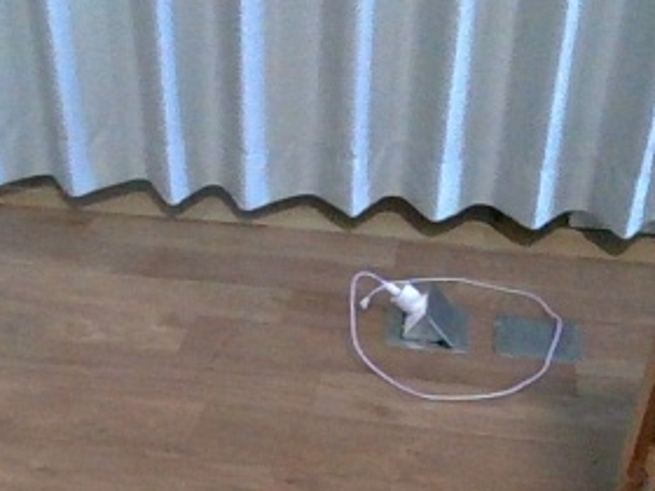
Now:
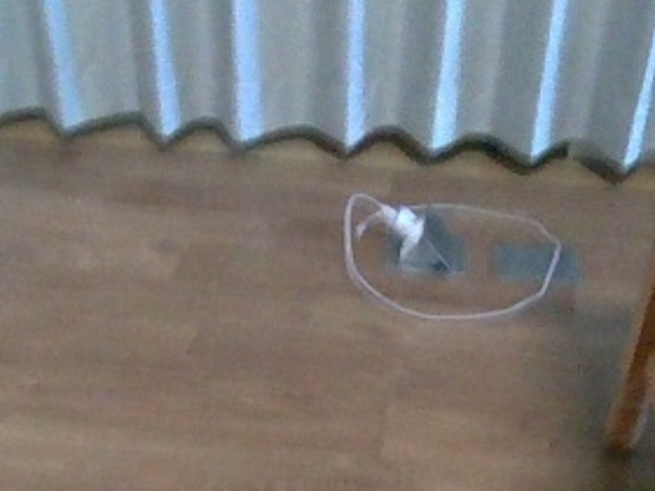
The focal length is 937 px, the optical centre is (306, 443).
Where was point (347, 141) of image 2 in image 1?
[352, 211]
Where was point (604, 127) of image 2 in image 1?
[605, 201]
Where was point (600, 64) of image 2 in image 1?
[600, 137]
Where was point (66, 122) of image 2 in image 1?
[76, 191]
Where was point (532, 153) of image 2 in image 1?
[534, 225]
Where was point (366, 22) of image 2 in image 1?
[370, 96]
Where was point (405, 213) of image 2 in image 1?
[409, 289]
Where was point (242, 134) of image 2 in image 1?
[248, 204]
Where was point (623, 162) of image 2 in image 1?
[624, 235]
